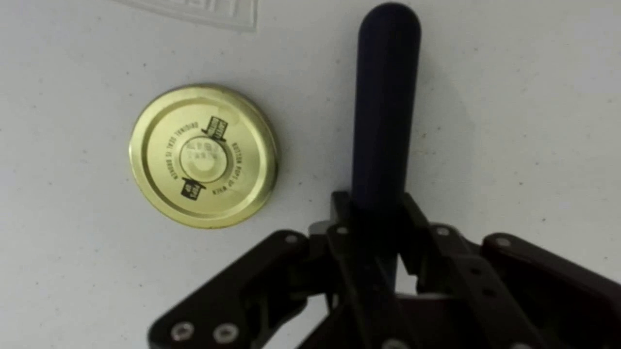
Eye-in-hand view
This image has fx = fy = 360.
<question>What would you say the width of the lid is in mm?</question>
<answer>roughly 65 millimeters</answer>
